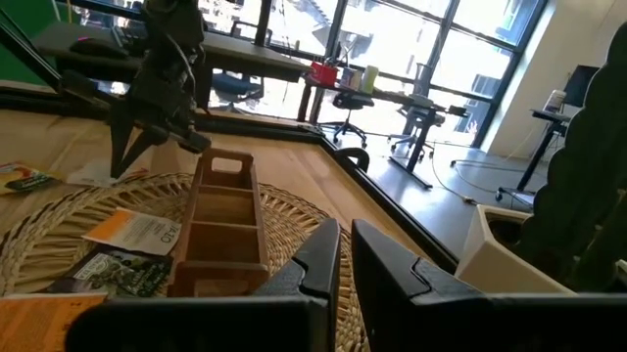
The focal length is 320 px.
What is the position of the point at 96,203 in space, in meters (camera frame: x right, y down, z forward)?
(-0.261, 0.032, 0.368)

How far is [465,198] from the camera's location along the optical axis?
9.682 ft

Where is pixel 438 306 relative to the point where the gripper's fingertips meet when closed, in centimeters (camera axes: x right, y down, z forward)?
(0.9, 0.3, -5.8)

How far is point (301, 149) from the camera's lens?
74.6cm

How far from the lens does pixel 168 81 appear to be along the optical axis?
15.00 inches

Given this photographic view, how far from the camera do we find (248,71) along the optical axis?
100.3 centimetres

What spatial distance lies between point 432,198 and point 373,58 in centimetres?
179.2

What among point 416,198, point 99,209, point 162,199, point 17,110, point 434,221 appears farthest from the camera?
point 416,198

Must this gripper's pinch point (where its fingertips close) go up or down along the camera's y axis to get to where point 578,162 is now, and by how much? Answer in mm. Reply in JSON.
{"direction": "up", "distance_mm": 28}

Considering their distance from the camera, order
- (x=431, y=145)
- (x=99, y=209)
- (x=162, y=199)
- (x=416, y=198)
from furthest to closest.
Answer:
(x=431, y=145)
(x=416, y=198)
(x=162, y=199)
(x=99, y=209)

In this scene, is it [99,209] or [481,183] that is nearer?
[99,209]

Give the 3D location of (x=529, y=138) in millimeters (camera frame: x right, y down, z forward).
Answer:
(3022, -556, 4549)

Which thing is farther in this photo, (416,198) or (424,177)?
(424,177)

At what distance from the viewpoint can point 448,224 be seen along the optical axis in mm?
2373

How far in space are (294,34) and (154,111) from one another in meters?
3.220

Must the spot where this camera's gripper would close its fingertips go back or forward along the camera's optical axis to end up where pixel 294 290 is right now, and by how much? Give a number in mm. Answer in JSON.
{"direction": "back", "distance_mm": 50}

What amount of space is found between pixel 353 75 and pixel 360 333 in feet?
7.384

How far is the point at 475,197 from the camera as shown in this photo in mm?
3050

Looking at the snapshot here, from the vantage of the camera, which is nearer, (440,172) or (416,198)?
(416,198)

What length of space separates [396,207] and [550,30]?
15.856 ft

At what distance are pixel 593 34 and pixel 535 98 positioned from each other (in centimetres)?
101.4

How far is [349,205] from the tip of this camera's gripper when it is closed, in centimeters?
43.2

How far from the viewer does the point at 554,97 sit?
3.102m

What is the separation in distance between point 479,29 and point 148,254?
15.220 feet

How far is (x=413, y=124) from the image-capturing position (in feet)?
11.742

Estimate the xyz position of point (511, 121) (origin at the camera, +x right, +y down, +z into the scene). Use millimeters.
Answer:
(2671, -768, 4395)

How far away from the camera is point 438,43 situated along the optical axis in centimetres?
379.1
